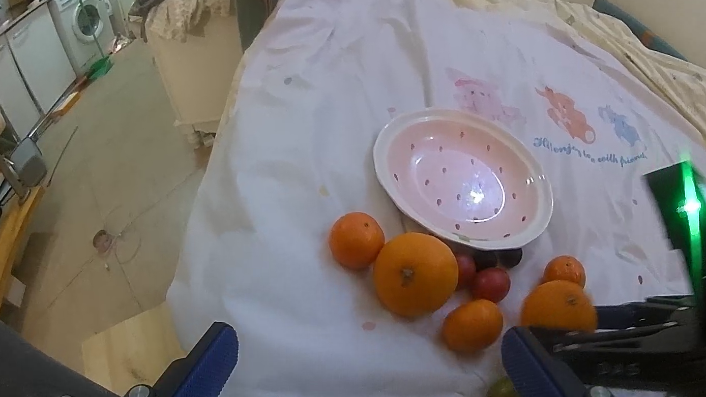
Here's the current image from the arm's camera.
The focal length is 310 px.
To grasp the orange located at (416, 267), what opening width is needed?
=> 6.1 cm
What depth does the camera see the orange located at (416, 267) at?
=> 21.2 cm
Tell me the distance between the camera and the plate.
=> 34.0 cm
